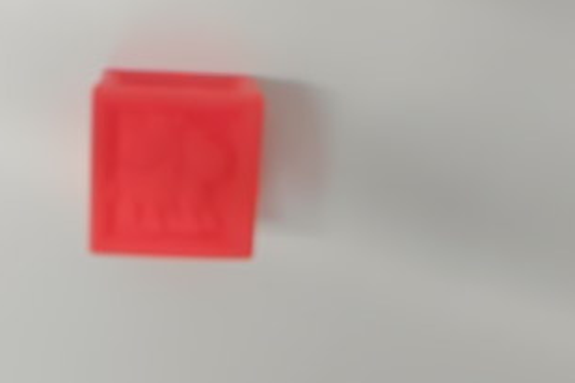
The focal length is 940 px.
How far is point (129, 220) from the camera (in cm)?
30.6
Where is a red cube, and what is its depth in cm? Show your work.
Position in the image: (177, 136)
Edge pixels: (94, 160), (258, 168)
Span in pixels = √((258 − 94)² + (168 − 160)²) = 164 px
Physical span ≈ 5.3 cm
Distance from the camera = focal length × physical span ÷ span in pixels = 940 × 5.3 ÷ 164 = 30.4 cm
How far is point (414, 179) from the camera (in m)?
0.353
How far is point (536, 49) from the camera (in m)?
0.340
